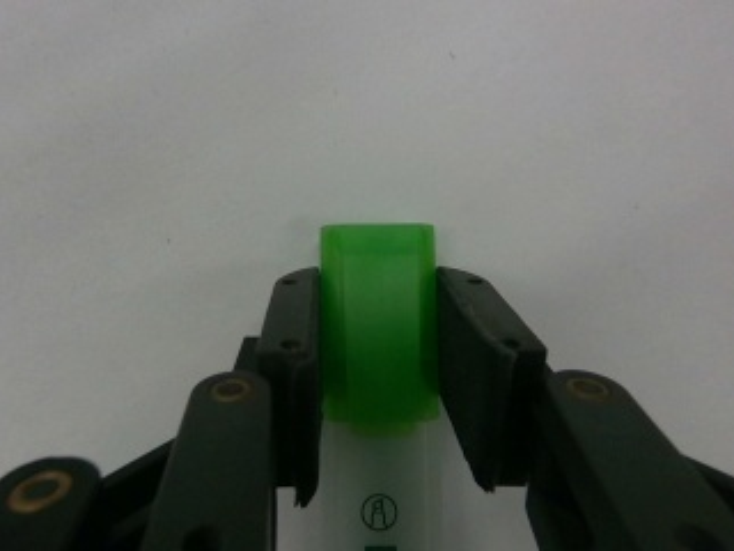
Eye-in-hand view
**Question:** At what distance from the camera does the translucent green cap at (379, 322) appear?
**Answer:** The camera is 8.9 centimetres from the translucent green cap at (379, 322).

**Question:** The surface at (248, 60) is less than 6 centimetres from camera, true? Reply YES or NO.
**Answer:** NO

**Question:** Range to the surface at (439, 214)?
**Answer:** The depth is 11.9 centimetres.

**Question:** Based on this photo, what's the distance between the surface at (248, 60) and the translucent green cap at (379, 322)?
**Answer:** Somewhere around 7.4 centimetres.

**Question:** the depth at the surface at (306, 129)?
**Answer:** Its depth is about 11.8 centimetres.

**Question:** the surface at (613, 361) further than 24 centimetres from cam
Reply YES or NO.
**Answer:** NO

